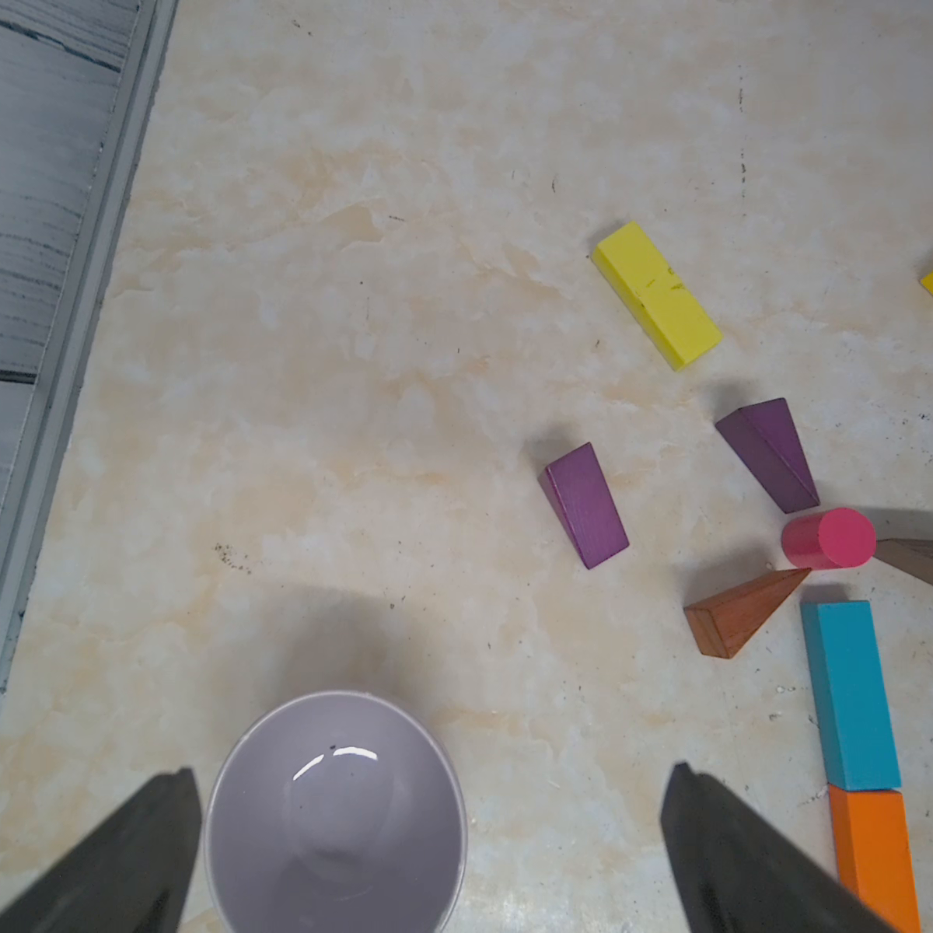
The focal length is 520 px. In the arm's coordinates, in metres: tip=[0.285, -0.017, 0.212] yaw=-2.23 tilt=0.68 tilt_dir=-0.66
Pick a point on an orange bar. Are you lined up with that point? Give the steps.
Orange bar: pixel (873, 850)
Spot straight below the gripper: (418, 669)
Error right in the image ≈ 0.231 m
Error up in the image ≈ -0.083 m
Image right, in the arm's axes = (cos(yaw), sin(yaw)) = (cos(-2.23), sin(-2.23)) = (-0.612, -0.790)
Image up, in the arm's axes = (-sin(yaw), cos(yaw)) = (0.790, -0.612)
Move = error right · image right + error up · image up = 0.231 · (-0.612, -0.790) + (-0.083) · (0.790, -0.612) = (-0.207, -0.132) m
New position = tip + move = (0.285, -0.017) + (-0.207, -0.132) = (0.078, -0.149) m
Distance to move = √((-0.207)² + (-0.132)²) = 0.246 m
Lined up (within 0.02 m)? 0.246 ≥ 0.02, so no
